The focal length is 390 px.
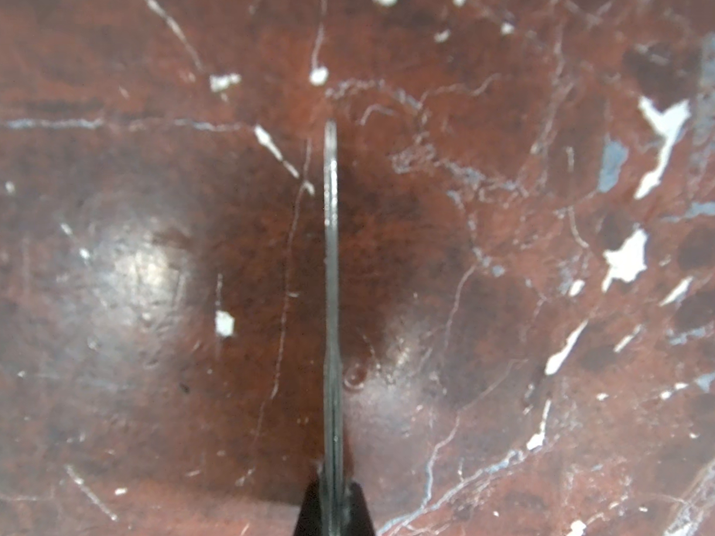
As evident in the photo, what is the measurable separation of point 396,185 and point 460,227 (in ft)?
0.049

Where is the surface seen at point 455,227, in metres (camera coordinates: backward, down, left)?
(-0.076, -0.007, -0.018)

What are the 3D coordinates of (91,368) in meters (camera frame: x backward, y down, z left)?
(-0.074, 0.019, 0.053)

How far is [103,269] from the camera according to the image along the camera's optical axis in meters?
0.068

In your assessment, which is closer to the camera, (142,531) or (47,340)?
(47,340)

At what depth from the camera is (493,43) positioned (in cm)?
6.6

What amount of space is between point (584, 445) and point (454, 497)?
36mm

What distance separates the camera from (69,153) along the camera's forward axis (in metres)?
0.060

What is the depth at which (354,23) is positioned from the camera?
0.061m

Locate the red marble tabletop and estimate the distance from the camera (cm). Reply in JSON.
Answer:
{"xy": [19, 235], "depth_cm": 6.3}

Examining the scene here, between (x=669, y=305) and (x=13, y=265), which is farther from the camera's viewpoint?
(x=669, y=305)

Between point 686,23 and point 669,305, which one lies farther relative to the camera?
point 669,305

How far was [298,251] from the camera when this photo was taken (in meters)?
0.073

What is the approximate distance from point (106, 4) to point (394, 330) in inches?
2.75

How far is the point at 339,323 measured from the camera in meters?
0.080

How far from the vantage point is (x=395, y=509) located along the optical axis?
103 mm

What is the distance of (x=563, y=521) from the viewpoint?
0.379 ft
